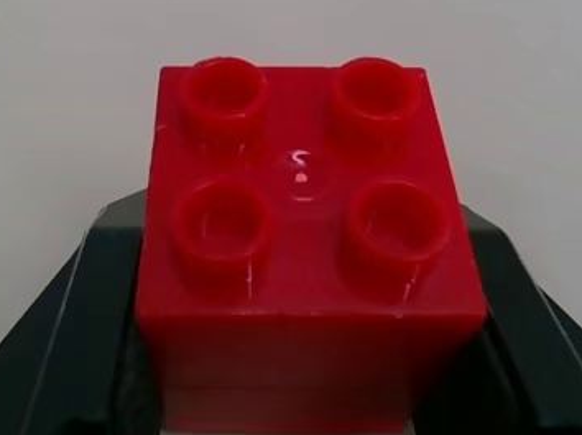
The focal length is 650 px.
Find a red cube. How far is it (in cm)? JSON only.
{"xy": [308, 294], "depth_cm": 6.1}
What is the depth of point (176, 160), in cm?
7.1
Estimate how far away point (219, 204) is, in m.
0.064
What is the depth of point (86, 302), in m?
0.063
